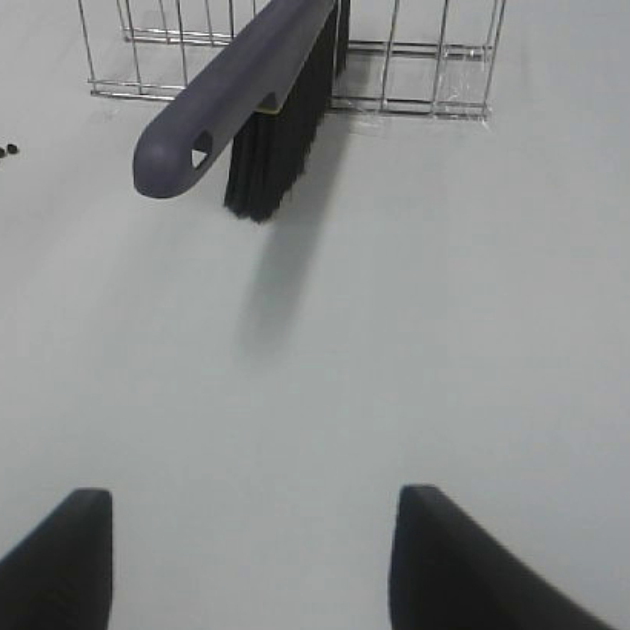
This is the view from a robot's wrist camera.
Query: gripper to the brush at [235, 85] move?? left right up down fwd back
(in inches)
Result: left 0.1 inches, up 2.2 inches, forward 10.9 inches
